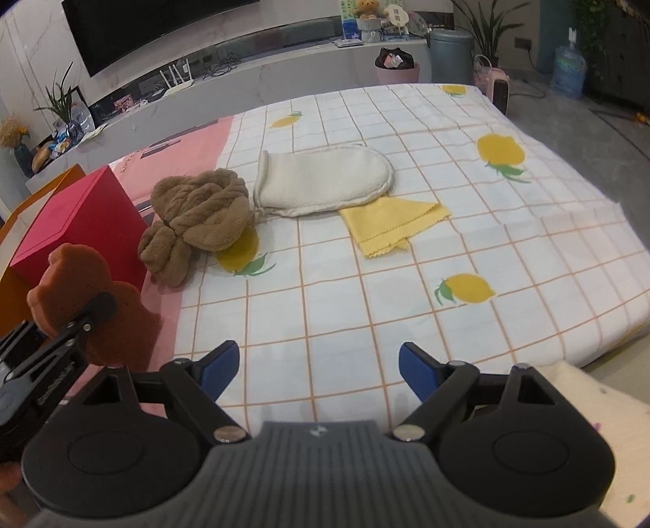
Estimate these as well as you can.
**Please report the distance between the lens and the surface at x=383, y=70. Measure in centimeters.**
around 112.0 centimeters

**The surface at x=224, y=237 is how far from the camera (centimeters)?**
around 26.8 centimeters

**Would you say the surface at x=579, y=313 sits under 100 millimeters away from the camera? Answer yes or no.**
no

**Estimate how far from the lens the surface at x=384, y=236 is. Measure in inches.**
around 10.6 inches

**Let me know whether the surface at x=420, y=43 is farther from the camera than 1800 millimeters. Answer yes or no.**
no

